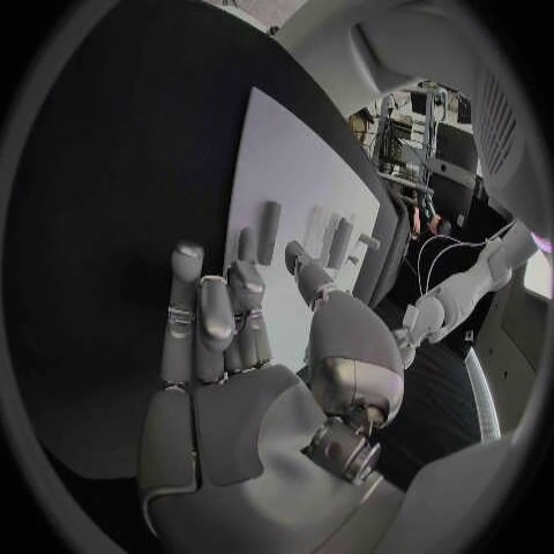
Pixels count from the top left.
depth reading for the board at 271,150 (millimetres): 131
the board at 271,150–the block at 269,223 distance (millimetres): 58
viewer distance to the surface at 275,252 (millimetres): 180
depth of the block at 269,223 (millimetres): 144
